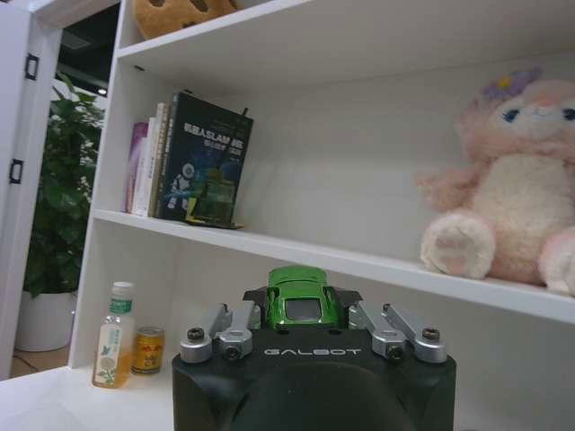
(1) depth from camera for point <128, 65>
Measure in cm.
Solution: Roughly 77.3 centimeters
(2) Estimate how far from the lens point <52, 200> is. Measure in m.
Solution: Roughly 2.240 meters
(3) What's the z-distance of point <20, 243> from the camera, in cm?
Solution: Roughly 183.9 centimeters
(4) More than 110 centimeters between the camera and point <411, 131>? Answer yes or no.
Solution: No
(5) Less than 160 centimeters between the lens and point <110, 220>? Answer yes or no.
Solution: Yes
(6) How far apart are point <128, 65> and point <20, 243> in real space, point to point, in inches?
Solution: Roughly 61.6 inches
